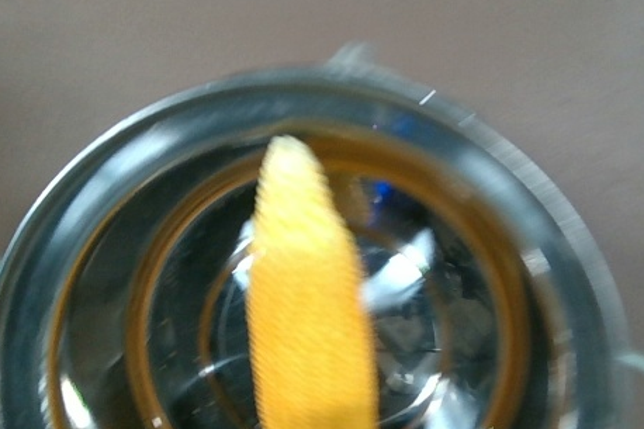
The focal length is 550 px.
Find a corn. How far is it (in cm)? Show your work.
Pixel: (307, 319)
Endpoints: (250, 339), (371, 328)
Size in the image = √((371 − 250)² + (339 − 328)²) = 121 px
Real size ≈ 4.6 cm
Depth = focal length × real size / size in the image = 550 × 4.6 / 121 = 20.9 cm
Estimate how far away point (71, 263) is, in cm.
20.7
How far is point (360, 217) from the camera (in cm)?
26.1
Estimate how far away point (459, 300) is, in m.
0.260
